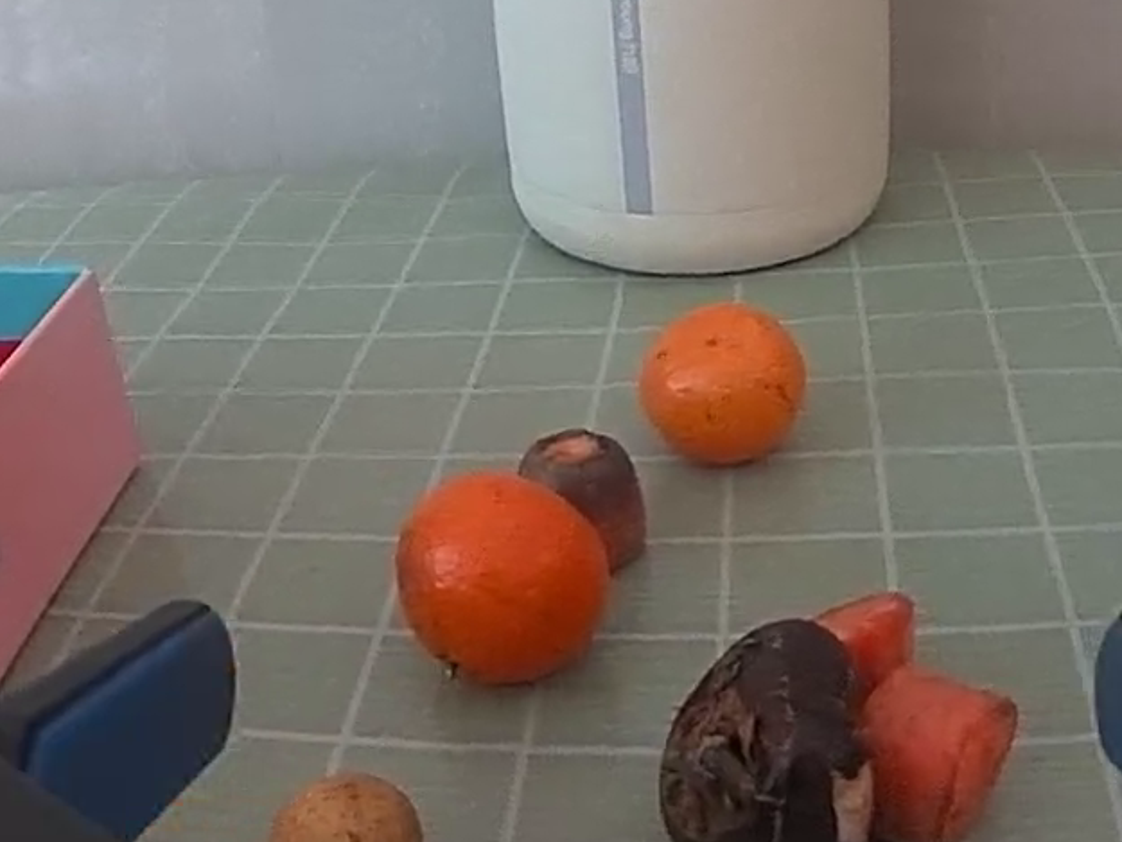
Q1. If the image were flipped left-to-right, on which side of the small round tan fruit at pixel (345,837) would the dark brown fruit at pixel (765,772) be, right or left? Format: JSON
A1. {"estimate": "left"}

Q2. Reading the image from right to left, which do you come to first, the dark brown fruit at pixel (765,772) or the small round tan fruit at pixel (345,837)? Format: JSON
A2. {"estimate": "the dark brown fruit"}

